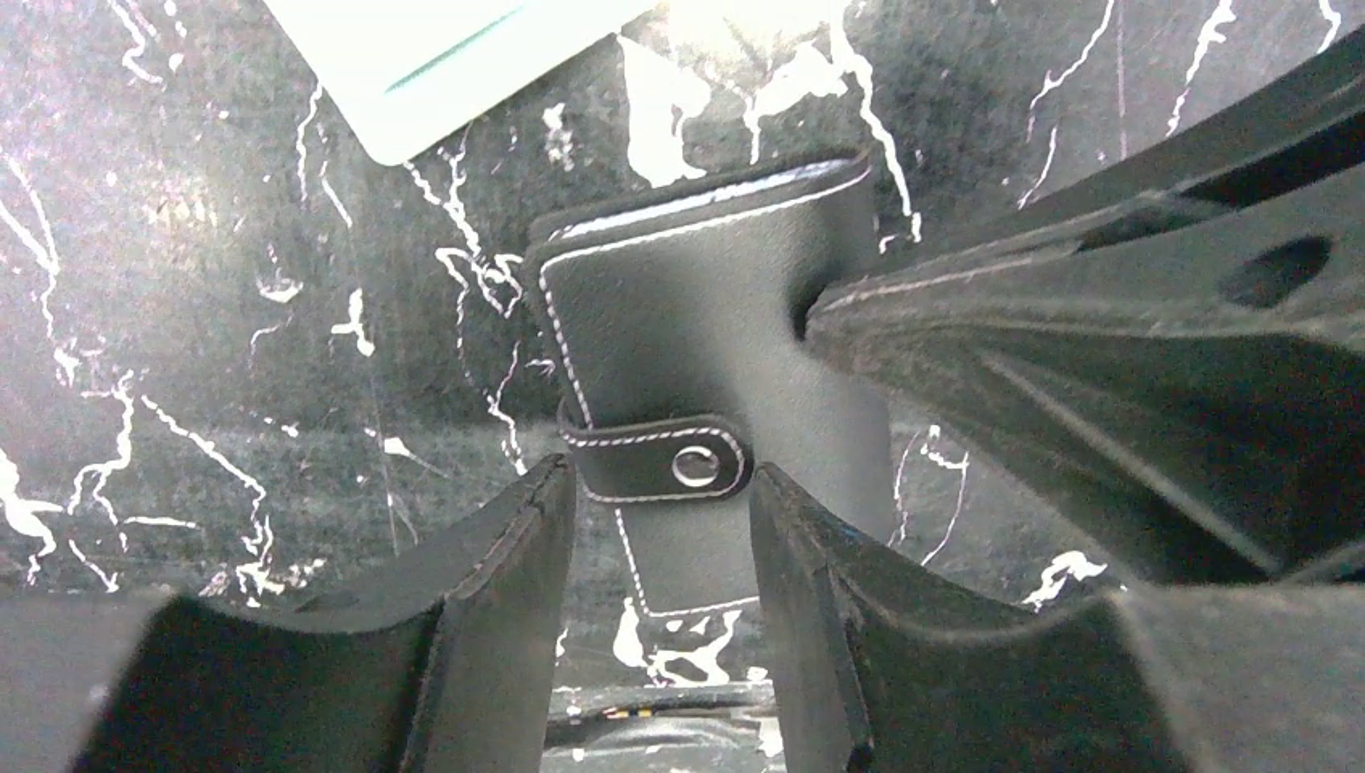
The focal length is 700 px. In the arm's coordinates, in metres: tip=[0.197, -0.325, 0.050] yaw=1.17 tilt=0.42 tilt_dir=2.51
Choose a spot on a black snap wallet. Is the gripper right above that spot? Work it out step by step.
Black snap wallet: pixel (680, 272)
Going straight down, the gripper lands at: (657, 469)
Gap right in the image ~ 0.005 m
Gap up in the image ~ 0.043 m
Image right, in the arm's axes = (cos(yaw), sin(yaw)) = (cos(1.17), sin(1.17)) = (0.390, 0.921)
Image up, in the arm's axes = (-sin(yaw), cos(yaw)) = (-0.921, 0.390)
Move = gap right * image right + gap up * image up = 0.005 * (0.390, 0.921) + 0.043 * (-0.921, 0.390) = (-0.038, 0.021) m
Target = tip + move = (0.197, -0.325) + (-0.038, 0.021) = (0.159, -0.304) m
Length of the move = sqrt((-0.038)**2 + 0.021**2) = 0.043 m
Lined up (within 0.02 m)? 0.043 >= 0.02, so no
